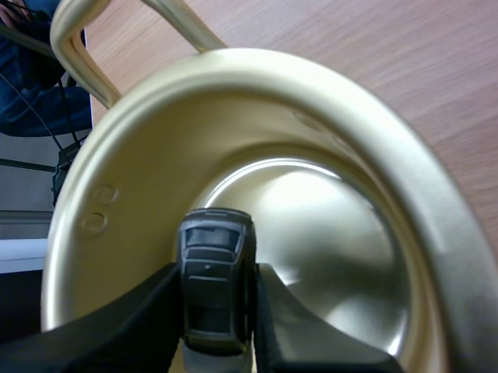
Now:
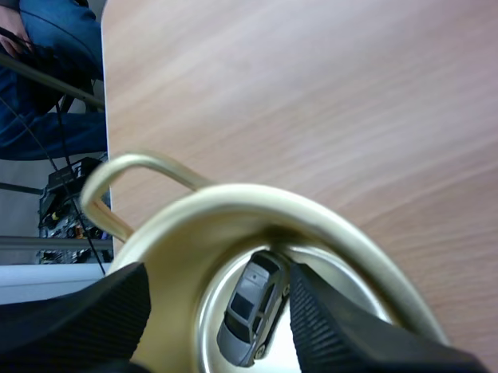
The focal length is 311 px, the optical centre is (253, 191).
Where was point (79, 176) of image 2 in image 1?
hidden
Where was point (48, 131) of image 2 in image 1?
[53, 106]
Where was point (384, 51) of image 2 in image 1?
out of view
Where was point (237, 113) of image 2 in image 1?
hidden
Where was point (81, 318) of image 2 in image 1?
on the gripper
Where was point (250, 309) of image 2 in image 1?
moved
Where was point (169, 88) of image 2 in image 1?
[152, 29]
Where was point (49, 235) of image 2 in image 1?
hidden
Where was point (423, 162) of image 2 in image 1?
[463, 88]
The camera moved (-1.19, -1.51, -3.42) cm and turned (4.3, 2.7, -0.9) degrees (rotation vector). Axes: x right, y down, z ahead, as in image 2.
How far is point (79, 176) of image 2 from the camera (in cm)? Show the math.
In image 1: hidden, so can't triangulate
Depth ≈ 108.7 cm
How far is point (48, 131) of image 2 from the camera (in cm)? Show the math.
In image 1: (53, 106)
Lens distortion: small
Without the rotation = (53, 106) rotated by (-4.3, -2.7, 0.9) degrees = (37, 125)
Parallax in x = 37 − 48 = -11 px
Pixels from centre = 37 − 253 = -216 px
Depth = (focal length × move right − pixels from centre × move ahead) / parallax = (311 × (-1.19) − (-216) × (-3.42)) / (-11) = (-370.09 − 738.72) / (-11) = -1108.81 / (-11) = 100.8 cm
